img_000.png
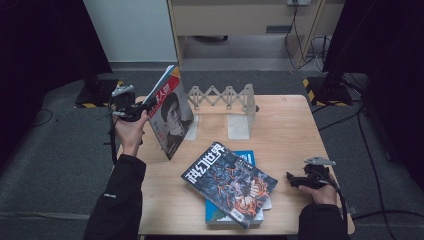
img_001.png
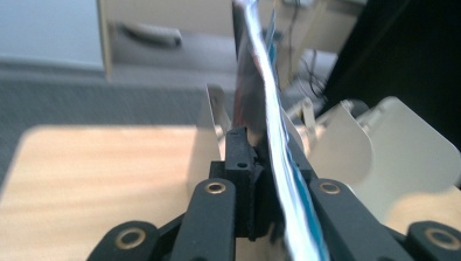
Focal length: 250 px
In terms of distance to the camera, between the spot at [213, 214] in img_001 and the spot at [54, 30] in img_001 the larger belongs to the spot at [54, 30] in img_001.
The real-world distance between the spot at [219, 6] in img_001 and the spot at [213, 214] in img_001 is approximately 147.8 cm.
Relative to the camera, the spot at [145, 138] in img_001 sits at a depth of 41.7 cm.
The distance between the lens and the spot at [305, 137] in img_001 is 40.4 cm.
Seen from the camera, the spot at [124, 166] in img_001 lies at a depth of 36.7 cm.
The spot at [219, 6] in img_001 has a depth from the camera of 136.7 cm.
